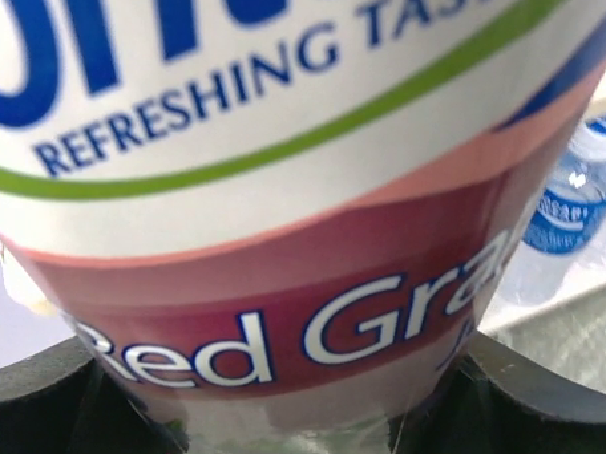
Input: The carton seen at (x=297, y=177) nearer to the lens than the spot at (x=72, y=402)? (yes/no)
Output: Yes.
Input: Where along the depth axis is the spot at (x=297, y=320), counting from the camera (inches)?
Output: Approximately 2.5 inches.
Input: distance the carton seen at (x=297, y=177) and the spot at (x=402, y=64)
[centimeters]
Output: About 1.4 centimeters.
